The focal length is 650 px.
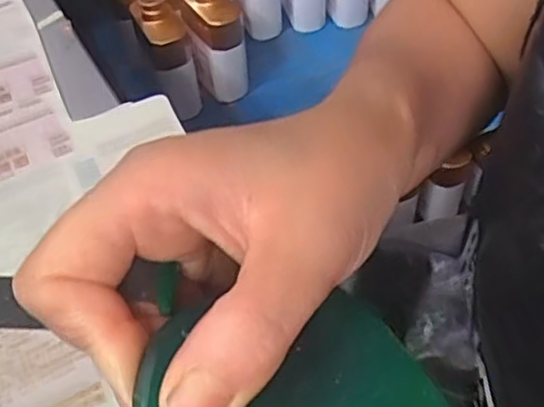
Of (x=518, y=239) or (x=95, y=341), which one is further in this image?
(x=518, y=239)

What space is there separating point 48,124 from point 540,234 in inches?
12.79

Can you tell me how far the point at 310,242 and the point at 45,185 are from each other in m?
0.282

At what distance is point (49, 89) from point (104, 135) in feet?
0.221

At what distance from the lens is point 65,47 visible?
1.587 ft

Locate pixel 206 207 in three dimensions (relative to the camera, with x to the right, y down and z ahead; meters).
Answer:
(-0.017, 0.001, 0.167)

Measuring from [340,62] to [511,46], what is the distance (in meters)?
0.749

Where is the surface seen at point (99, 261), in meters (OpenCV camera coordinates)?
(-0.042, 0.014, 0.159)

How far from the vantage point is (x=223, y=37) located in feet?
2.808

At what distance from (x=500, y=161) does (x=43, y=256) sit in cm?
18.8

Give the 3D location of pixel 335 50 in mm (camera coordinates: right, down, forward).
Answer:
(102, -245, 1026)

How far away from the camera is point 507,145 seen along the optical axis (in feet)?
0.860

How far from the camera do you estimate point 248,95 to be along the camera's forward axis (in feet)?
3.141

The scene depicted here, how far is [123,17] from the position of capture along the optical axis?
0.932 metres

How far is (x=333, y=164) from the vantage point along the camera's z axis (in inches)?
6.97

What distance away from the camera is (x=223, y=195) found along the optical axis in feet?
0.553

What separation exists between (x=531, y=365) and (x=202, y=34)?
29.02 inches

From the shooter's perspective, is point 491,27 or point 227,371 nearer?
point 227,371

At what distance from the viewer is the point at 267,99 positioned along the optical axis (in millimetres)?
965

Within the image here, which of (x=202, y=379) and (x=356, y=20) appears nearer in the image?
(x=202, y=379)

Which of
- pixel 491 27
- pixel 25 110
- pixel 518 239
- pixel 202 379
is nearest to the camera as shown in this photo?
pixel 202 379

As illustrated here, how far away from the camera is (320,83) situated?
100.0 centimetres

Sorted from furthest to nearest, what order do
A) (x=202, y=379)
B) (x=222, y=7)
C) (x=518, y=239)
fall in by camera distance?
1. (x=222, y=7)
2. (x=518, y=239)
3. (x=202, y=379)
